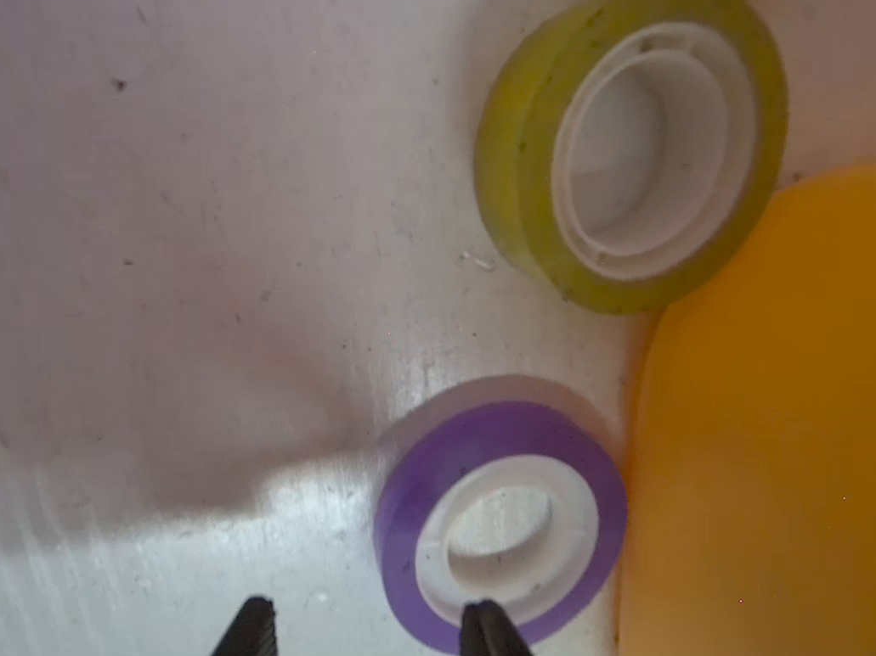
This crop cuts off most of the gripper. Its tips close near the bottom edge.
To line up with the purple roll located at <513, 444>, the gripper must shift right.
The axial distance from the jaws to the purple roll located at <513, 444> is 1.0 in.
